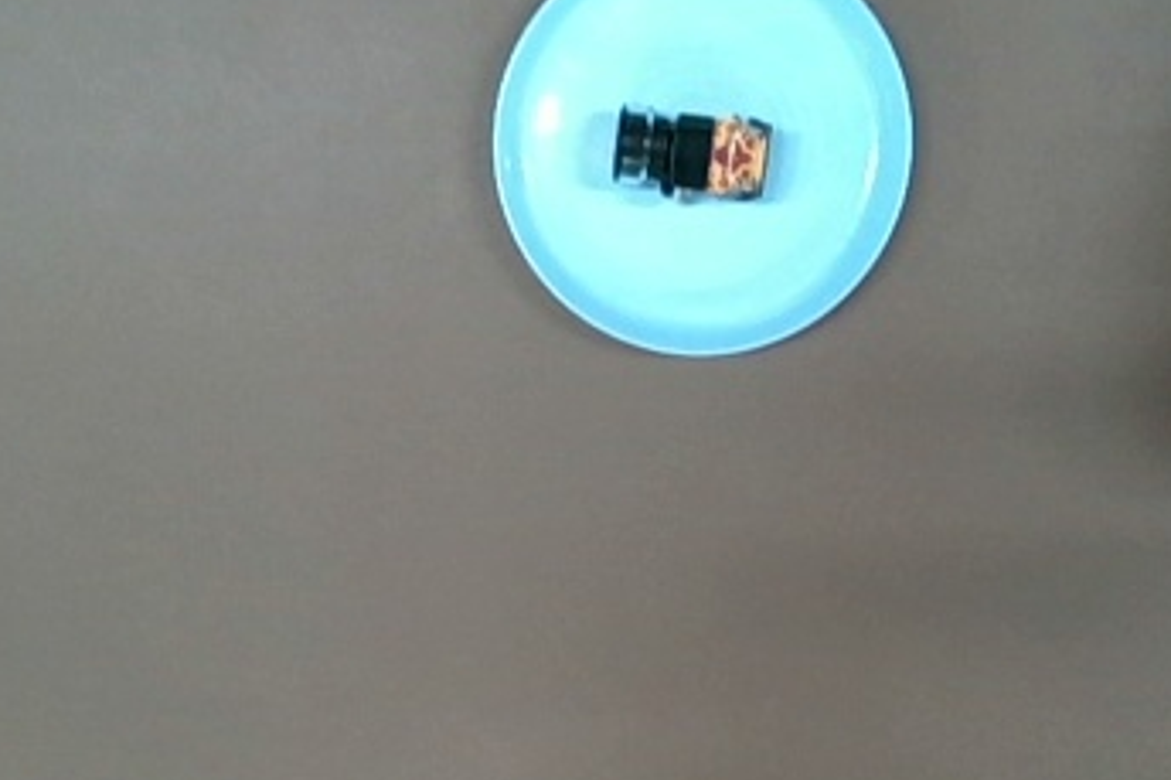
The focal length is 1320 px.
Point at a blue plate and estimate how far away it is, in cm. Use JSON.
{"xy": [692, 22], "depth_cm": 58.2}
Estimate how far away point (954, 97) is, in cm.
59.6
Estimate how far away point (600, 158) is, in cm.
59.4
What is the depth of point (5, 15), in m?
0.59
